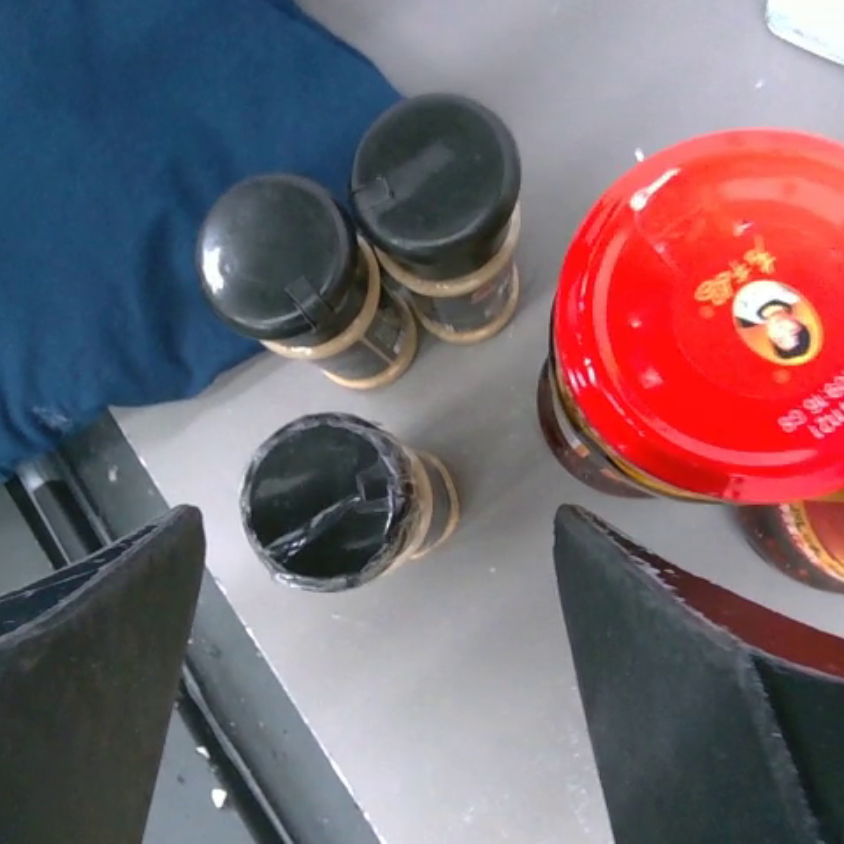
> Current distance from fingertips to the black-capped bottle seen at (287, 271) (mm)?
63 millimeters
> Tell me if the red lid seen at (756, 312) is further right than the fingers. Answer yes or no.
yes
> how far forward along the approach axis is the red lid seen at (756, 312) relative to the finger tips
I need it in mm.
8 millimeters
